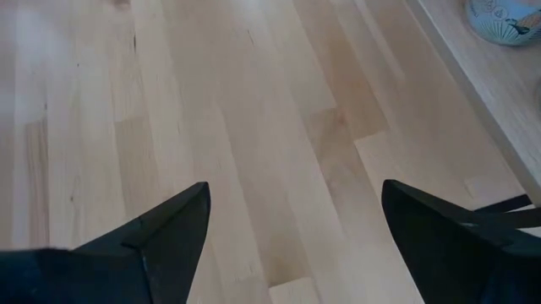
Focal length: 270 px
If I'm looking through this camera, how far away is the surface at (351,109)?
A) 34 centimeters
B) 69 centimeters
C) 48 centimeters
A
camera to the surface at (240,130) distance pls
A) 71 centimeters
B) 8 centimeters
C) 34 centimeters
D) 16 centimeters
C
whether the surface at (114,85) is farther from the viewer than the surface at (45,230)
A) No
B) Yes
B
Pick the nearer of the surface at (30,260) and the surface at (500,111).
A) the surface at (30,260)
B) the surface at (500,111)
A
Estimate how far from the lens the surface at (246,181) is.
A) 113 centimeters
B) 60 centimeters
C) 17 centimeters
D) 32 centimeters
D
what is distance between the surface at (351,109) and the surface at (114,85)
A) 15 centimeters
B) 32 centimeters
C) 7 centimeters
B
